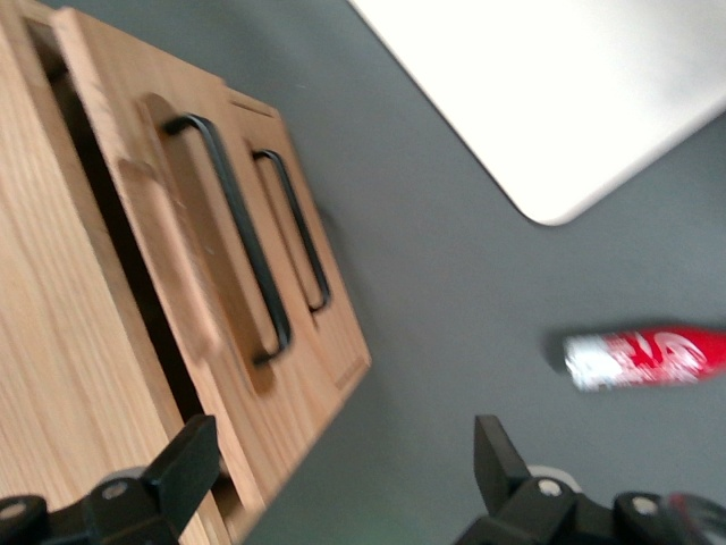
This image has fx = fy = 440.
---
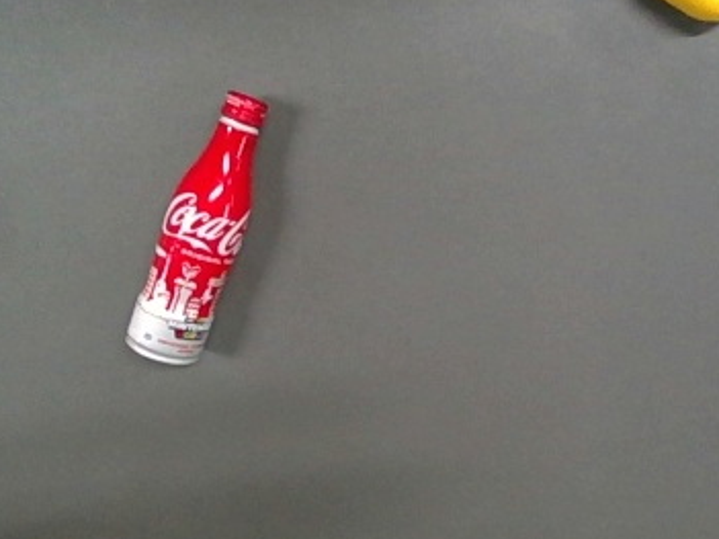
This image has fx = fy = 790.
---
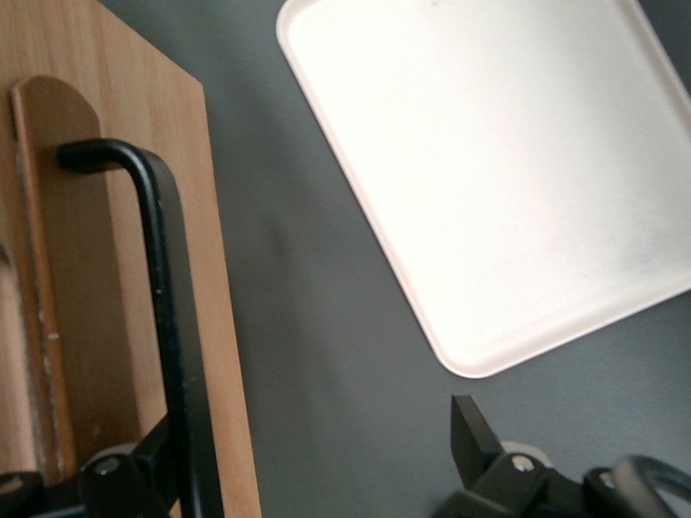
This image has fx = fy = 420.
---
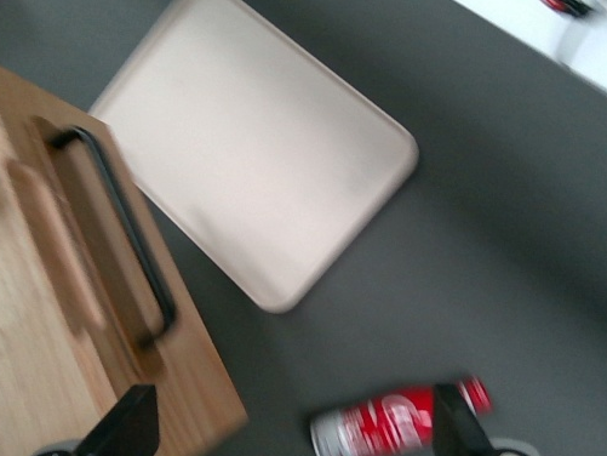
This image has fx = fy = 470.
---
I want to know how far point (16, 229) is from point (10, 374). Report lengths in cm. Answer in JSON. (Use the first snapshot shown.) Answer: {"estimate_cm": 9.5}
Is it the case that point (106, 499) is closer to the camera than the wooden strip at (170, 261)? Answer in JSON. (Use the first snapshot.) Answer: {"estimate": true}
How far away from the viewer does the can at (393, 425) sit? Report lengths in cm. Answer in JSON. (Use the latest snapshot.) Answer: {"estimate_cm": 47.8}
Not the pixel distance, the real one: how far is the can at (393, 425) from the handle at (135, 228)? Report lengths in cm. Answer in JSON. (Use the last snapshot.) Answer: {"estimate_cm": 33.7}
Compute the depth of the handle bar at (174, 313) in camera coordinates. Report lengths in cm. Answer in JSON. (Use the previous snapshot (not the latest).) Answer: {"estimate_cm": 11.9}
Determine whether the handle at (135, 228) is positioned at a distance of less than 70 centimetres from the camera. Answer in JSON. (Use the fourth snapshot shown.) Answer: {"estimate": true}
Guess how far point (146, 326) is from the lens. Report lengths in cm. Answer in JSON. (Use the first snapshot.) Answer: {"estimate_cm": 26.3}
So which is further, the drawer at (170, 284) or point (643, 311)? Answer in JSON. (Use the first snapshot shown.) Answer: {"estimate": "point (643, 311)"}
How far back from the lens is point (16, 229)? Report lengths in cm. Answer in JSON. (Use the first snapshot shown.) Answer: {"estimate_cm": 25.2}
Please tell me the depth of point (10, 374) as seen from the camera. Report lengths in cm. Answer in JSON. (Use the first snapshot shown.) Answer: {"estimate_cm": 27.5}
